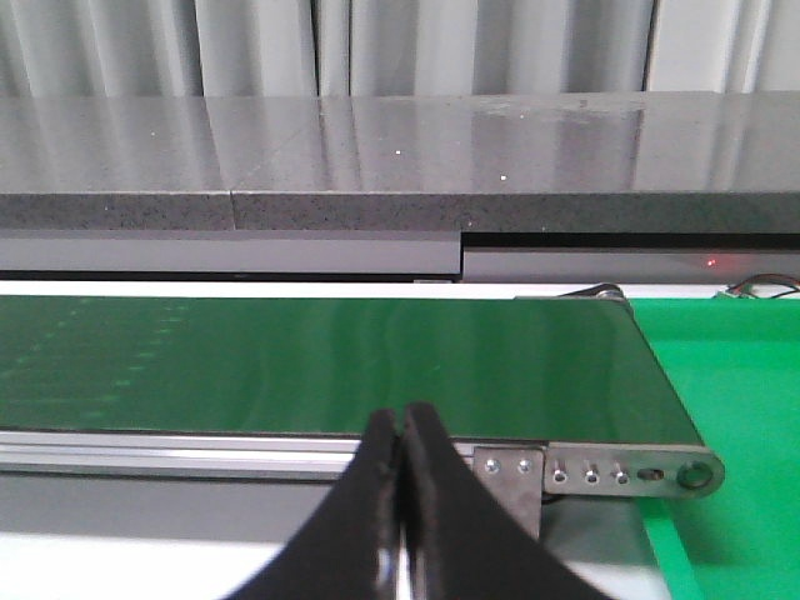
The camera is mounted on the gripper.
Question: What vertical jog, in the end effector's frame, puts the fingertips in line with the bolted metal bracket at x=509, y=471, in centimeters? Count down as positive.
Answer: 11.6

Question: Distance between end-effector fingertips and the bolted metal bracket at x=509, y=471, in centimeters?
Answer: 19.5

